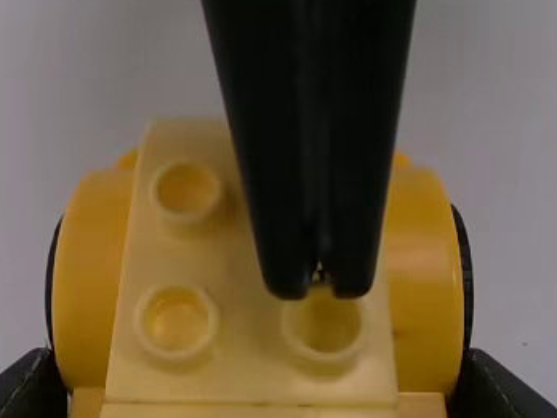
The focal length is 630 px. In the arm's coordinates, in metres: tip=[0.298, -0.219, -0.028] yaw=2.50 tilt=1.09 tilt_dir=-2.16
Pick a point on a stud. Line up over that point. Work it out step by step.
Stud: at (328, 324)
Going straight down, the gripper lands at: (250, 388)
Gap right in the picture ≈ 0.012 m
Gap up in the picture ≈ -0.002 m
Picture right, in the arm's axes = (cos(yaw), sin(yaw)) = (cos(2.50), sin(2.50)) = (-0.801, 0.598)
Picture up, in the arm's axes = (-sin(yaw), cos(yaw)) = (-0.598, -0.801)
Move = gap right · picture right + gap up · picture up = 0.012 · (-0.801, 0.598) + (-0.002) · (-0.598, -0.801) = (-0.008, 0.009) m
Goal = tip + move = (0.298, -0.219) + (-0.008, 0.009) = (0.290, -0.210) m
Length of the move = √((-0.008)² + 0.009²) = 0.012 m
Lined up before the move (within 0.02 m)? 0.012 < 0.02, so yes
